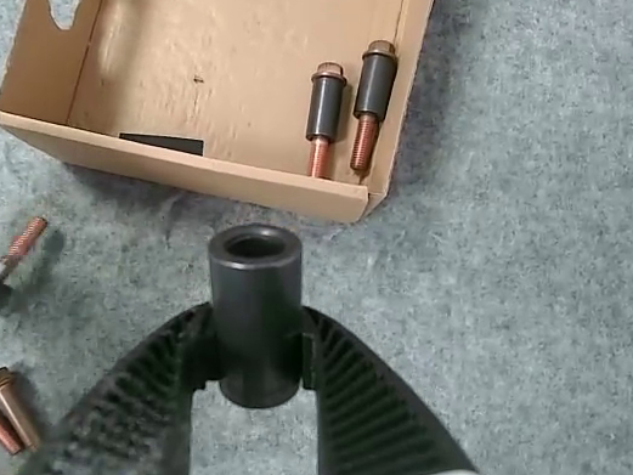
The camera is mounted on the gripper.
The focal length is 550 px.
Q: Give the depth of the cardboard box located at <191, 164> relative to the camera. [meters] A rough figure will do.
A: That's 0.26 m.
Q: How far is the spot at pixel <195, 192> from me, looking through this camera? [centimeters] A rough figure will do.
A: The depth is 32 cm.
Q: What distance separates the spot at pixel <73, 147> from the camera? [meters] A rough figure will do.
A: Approximately 0.28 m.
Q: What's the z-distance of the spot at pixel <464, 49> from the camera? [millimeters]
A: About 342 mm from the camera.
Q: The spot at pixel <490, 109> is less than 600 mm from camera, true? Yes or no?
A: yes
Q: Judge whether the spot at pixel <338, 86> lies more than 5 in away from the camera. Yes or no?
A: yes
